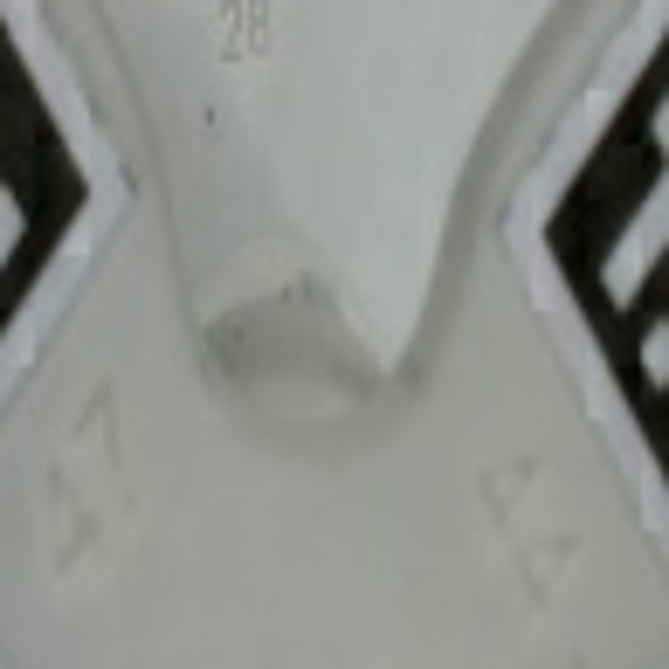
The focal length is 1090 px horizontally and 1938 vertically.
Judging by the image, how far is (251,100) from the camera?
0.198 m

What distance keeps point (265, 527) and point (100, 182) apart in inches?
0.83

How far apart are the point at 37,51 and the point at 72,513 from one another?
0.021m

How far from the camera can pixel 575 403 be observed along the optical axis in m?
0.091

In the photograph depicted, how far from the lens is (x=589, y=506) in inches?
3.65

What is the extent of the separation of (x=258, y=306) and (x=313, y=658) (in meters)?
0.107

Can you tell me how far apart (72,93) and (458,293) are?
0.033m

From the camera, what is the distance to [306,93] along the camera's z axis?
19.9cm

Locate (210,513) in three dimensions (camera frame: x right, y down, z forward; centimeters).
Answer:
(-1.0, 0.8, 8.9)

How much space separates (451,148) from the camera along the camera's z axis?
0.201 meters

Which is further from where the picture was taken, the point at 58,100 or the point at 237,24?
the point at 237,24

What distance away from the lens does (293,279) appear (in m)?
0.199

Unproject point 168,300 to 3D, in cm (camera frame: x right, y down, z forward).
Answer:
(-1.3, -0.2, 8.7)

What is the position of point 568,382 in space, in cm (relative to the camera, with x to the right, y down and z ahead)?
(1.9, 0.2, 9.1)

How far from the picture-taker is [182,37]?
19.6 cm

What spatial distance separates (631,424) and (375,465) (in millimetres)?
21

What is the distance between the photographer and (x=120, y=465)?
0.088 m

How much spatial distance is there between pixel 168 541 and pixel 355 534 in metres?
0.016

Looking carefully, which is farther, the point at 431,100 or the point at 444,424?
the point at 431,100

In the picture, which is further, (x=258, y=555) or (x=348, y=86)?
(x=348, y=86)

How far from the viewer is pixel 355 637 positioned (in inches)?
3.63
